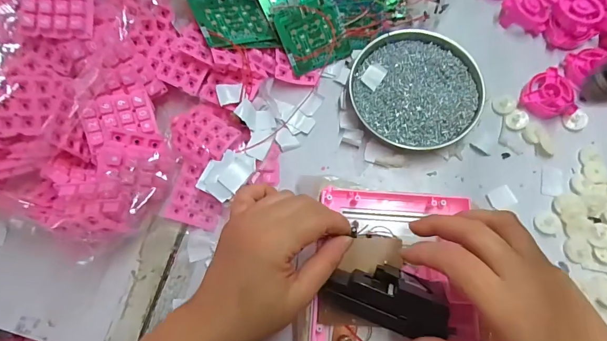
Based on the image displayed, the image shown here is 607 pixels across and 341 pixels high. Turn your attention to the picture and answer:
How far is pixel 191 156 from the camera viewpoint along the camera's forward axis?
0.345m

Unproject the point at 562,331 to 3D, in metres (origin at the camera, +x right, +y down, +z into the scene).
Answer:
(0.139, 0.086, 0.181)

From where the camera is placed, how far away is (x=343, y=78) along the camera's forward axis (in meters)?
0.395

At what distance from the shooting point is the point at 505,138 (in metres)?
0.363

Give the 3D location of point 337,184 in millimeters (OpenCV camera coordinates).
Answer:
(32, 14, 333)

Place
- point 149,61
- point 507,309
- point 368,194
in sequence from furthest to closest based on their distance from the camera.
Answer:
point 149,61, point 368,194, point 507,309

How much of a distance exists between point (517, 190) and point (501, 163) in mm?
31

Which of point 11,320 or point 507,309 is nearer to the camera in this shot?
point 507,309

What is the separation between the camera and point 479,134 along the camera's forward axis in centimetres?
36.5

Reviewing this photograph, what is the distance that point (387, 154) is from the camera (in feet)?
1.191

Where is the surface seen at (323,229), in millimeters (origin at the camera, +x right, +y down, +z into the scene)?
(14, 40, 240)

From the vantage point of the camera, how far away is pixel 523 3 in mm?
391

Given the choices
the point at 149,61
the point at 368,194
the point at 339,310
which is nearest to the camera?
the point at 339,310

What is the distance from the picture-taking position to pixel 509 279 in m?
0.198

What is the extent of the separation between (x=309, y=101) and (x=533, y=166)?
24.4 centimetres

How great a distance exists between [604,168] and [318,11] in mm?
335

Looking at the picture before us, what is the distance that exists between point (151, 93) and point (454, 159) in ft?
1.028

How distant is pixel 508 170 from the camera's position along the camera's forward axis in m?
0.354

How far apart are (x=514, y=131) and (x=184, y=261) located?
0.363 m

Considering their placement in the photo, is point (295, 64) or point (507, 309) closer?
point (507, 309)

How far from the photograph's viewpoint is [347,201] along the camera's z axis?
0.320 meters
